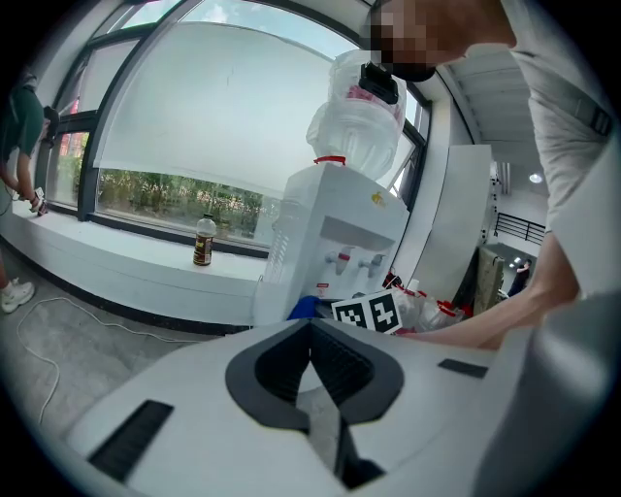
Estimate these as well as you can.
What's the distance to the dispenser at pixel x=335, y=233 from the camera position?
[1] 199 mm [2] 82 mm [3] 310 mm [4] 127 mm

3

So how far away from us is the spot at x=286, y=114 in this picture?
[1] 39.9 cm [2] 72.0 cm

2

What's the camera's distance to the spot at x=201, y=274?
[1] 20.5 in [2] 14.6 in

1

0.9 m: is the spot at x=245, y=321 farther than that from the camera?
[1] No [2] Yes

1

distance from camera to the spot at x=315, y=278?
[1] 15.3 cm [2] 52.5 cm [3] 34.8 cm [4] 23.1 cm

3

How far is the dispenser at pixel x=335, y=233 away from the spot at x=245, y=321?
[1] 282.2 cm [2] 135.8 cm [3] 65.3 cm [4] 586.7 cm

3

